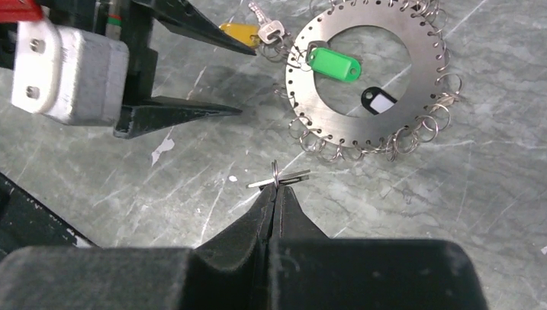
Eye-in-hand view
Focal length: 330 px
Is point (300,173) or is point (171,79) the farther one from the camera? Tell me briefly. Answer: My answer is point (171,79).
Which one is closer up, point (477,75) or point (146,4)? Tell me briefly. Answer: Point (146,4), I think.
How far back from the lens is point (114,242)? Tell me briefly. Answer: 349 millimeters, roughly.
